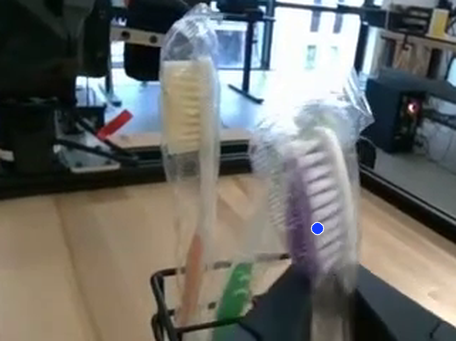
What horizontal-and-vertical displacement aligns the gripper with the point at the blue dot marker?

0.4 cm to the left / 1.7 cm up

